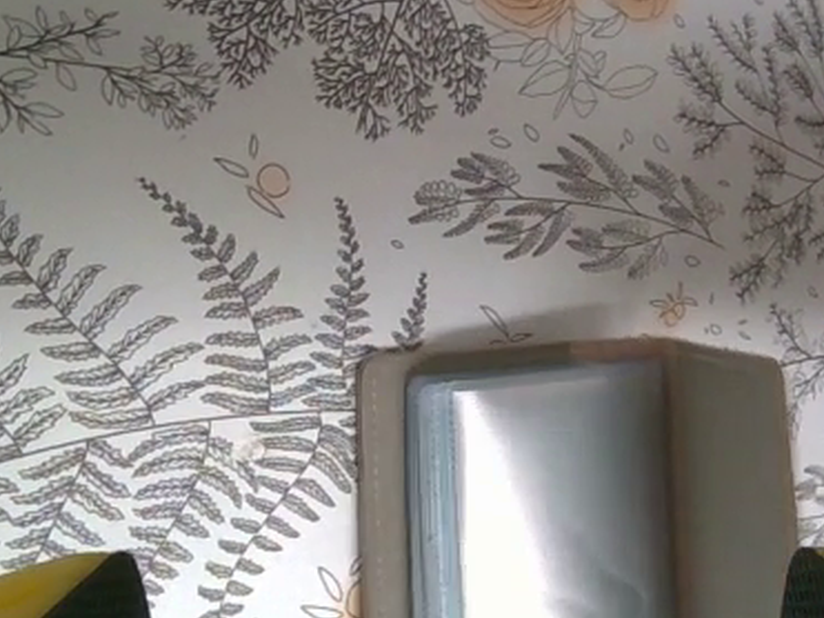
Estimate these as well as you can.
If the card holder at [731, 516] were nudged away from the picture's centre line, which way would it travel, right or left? right
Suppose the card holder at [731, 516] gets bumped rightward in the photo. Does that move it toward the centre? no
